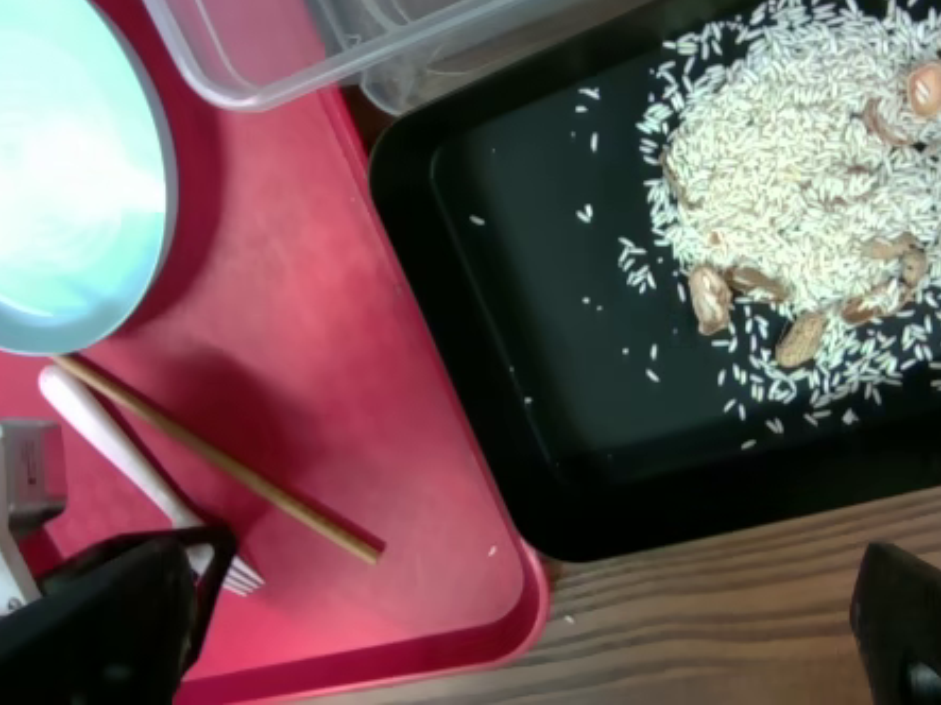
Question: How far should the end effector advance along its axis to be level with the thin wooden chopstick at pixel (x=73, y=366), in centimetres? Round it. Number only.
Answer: 23

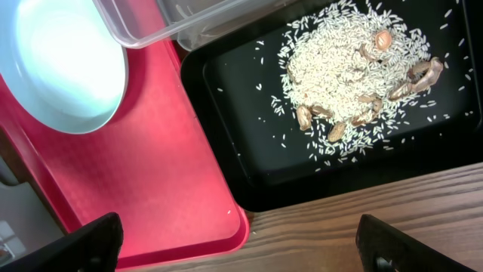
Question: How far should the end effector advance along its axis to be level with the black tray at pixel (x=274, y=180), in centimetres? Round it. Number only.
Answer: 18

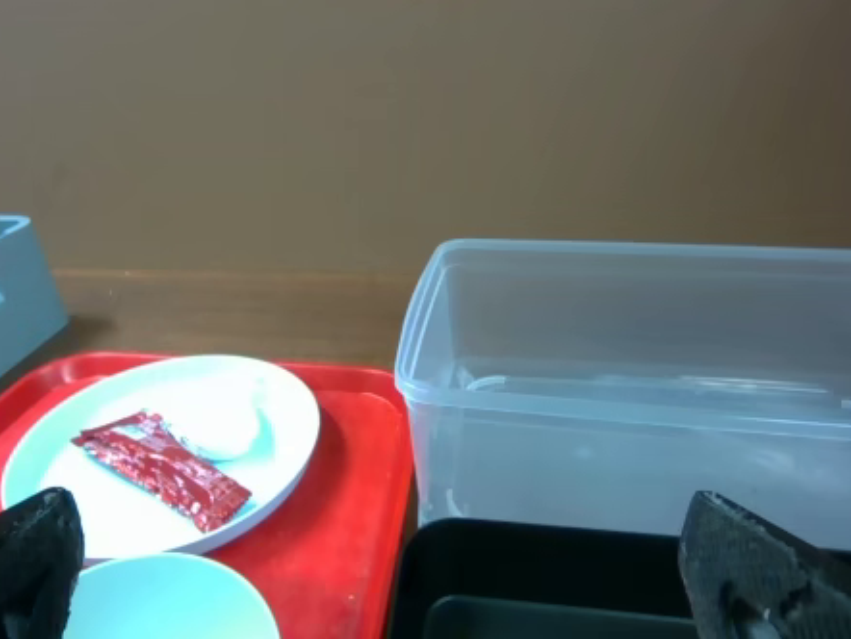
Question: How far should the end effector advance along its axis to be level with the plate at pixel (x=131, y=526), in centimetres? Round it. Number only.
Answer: 18

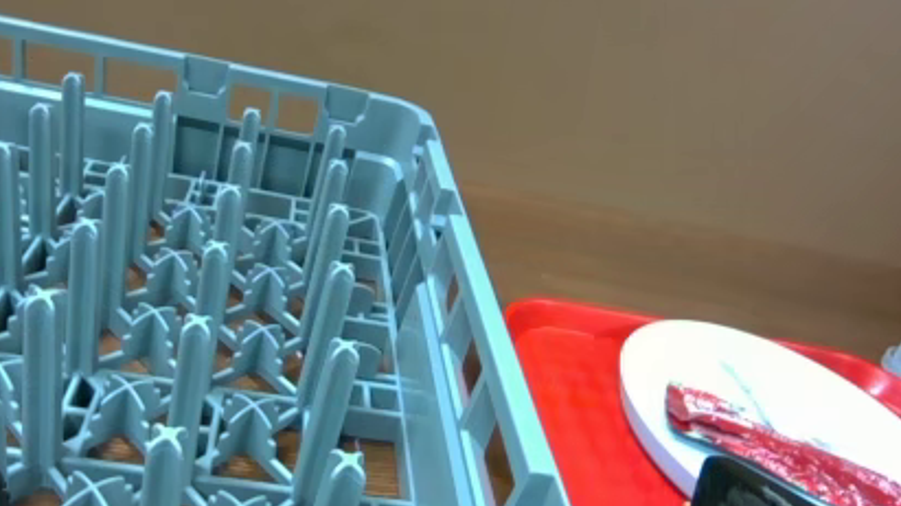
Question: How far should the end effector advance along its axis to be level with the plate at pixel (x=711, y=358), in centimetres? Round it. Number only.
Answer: 30

